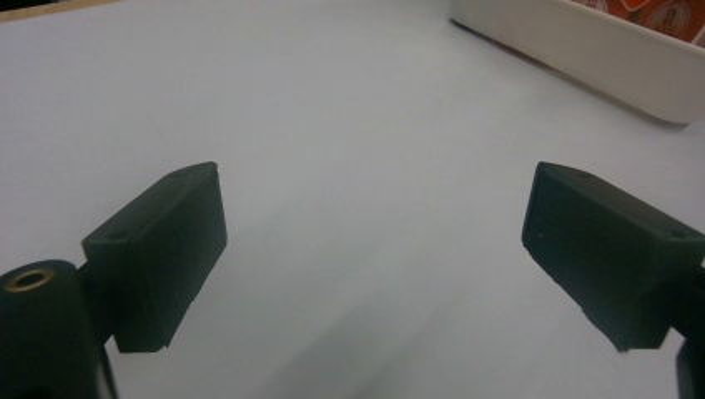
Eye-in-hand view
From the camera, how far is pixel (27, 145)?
18.6 cm
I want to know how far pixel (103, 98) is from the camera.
21.8 cm
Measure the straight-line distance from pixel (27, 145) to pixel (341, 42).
21.8 cm
